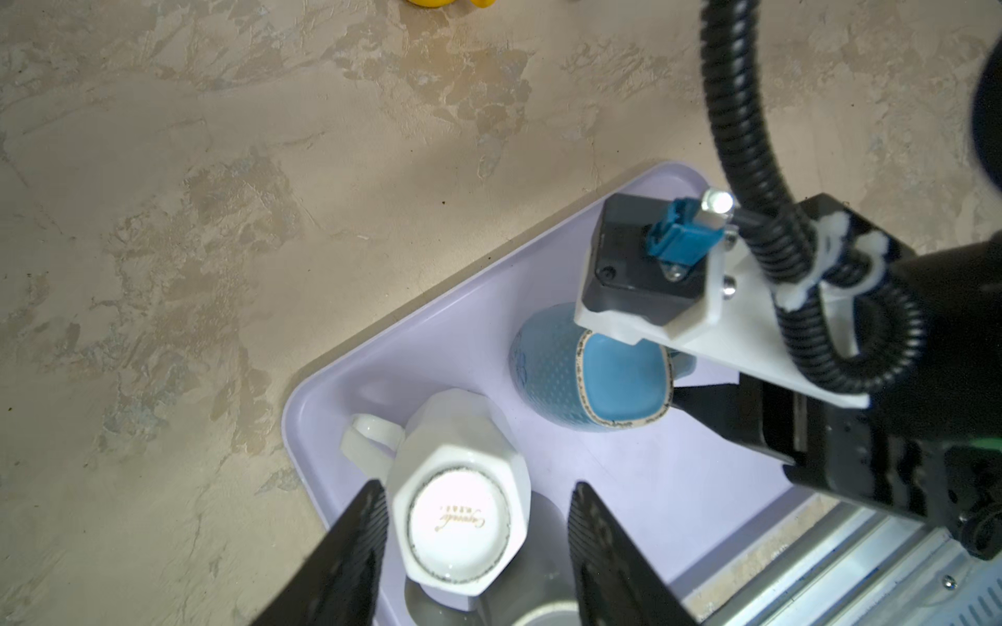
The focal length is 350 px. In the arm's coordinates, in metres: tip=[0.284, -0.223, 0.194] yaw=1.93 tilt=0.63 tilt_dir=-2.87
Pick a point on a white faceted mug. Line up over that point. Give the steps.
White faceted mug: pixel (454, 477)
Spot straight below the gripper: (476, 448)
Gap right in the picture ≈ -0.009 m
Gap up in the picture ≈ -0.010 m
Picture right, in the arm's axes = (cos(yaw), sin(yaw)) = (cos(1.93), sin(1.93)) = (-0.352, 0.936)
Picture up, in the arm's axes = (-sin(yaw), cos(yaw)) = (-0.936, -0.352)
Move = gap right × picture right + gap up × picture up = -0.009 × (-0.352, 0.936) + (-0.010) × (-0.936, -0.352) = (0.013, -0.005) m
Goal = tip + move = (0.284, -0.223) + (0.013, -0.005) = (0.297, -0.228) m
Length of the move = √(0.013² + (-0.005)²) = 0.014 m
Already lined up (within 0.02 m)? 0.014 < 0.02, so yes
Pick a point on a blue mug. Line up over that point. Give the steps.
Blue mug: pixel (596, 383)
Spot straight below the gripper: (476, 448)
Gap right in the picture ≈ 0.061 m
Gap up in the picture ≈ 0.025 m
Picture right, in the arm's axes = (cos(yaw), sin(yaw)) = (cos(1.93), sin(1.93)) = (-0.352, 0.936)
Picture up, in the arm's axes = (-sin(yaw), cos(yaw)) = (-0.936, -0.352)
Move = gap right × picture right + gap up × picture up = 0.061 × (-0.352, 0.936) + 0.025 × (-0.936, -0.352) = (-0.045, 0.048) m
Goal = tip + move = (0.284, -0.223) + (-0.045, 0.048) = (0.239, -0.175) m
Length of the move = √((-0.045)² + 0.048²) = 0.066 m
Already lined up (within 0.02 m)? 0.066 ≥ 0.02, so no
